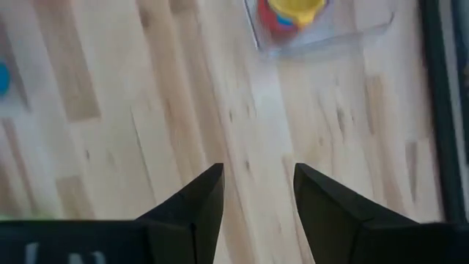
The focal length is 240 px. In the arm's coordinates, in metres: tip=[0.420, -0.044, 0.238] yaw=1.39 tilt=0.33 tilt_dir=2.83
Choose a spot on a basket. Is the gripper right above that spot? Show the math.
Basket: pixel (344, 31)
Spot straight below the gripper: (237, 143)
Offset right in the picture ≈ 0.153 m
Offset up in the picture ≈ 0.163 m
Picture right, in the arm's axes = (cos(yaw), sin(yaw)) = (cos(1.39), sin(1.39)) = (0.180, 0.984)
Picture up, in the arm's axes = (-sin(yaw), cos(yaw)) = (-0.984, 0.180)
Move = offset right × picture right + offset up × picture up = 0.153 × (0.180, 0.984) + 0.163 × (-0.984, 0.180) = (-0.133, 0.180) m
New position = tip + move = (0.420, -0.044) + (-0.133, 0.180) = (0.287, 0.136) m
Length of the move = √((-0.133)² + 0.180²) = 0.224 m
Lined up (within 0.02 m)? 0.224 ≥ 0.02, so no
